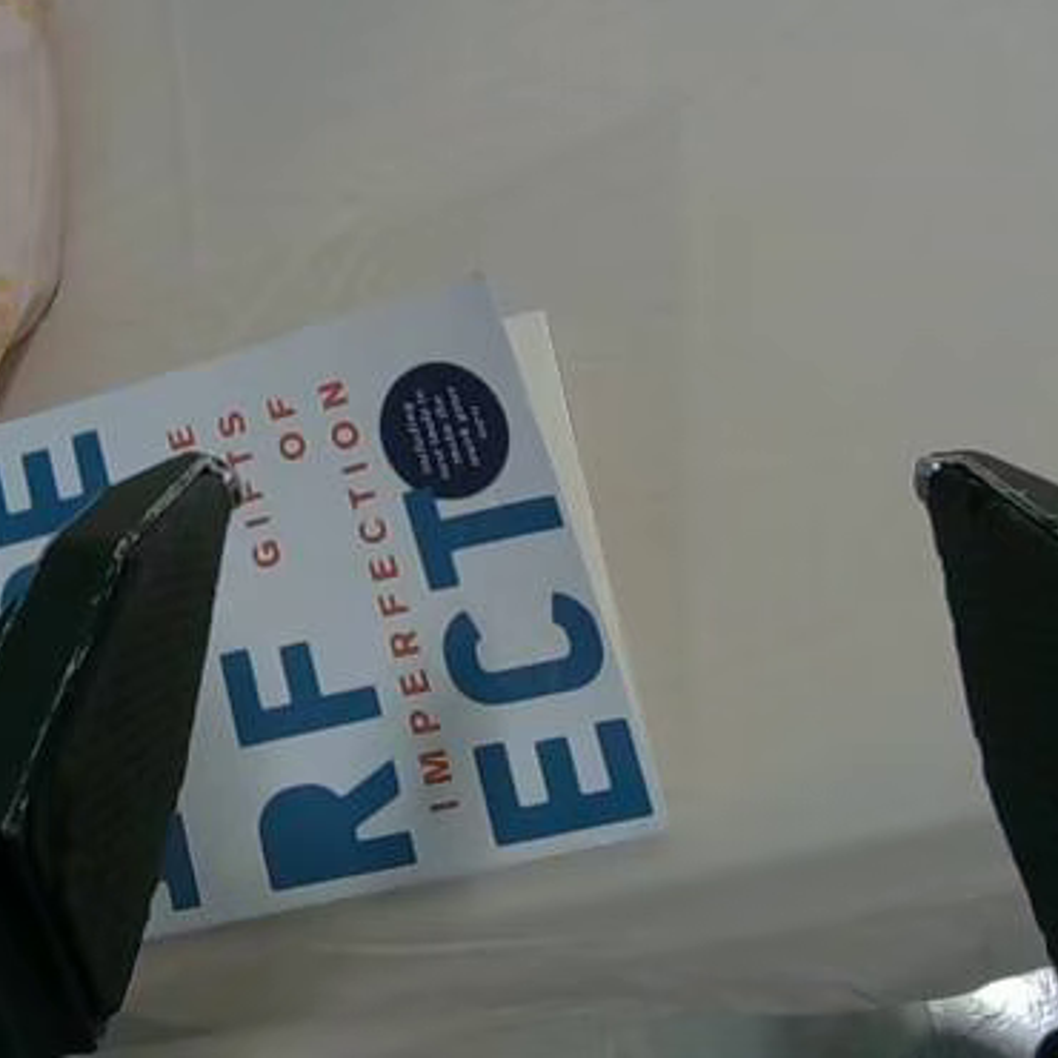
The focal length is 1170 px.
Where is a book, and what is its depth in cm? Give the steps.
Position in the image: (418, 716)
Edge pixels: (187, 369), (316, 902)
Apparent size = sqrt((316 - 187)^2 + (902 - 369)^2) = 548 px
Real size: about 14.4 cm
Distance = focal length * real size / apparent size = 1170 * 14.4 / 548 = 30.7 cm
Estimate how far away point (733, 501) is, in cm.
32.1
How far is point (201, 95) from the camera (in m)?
0.423
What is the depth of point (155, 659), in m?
0.087
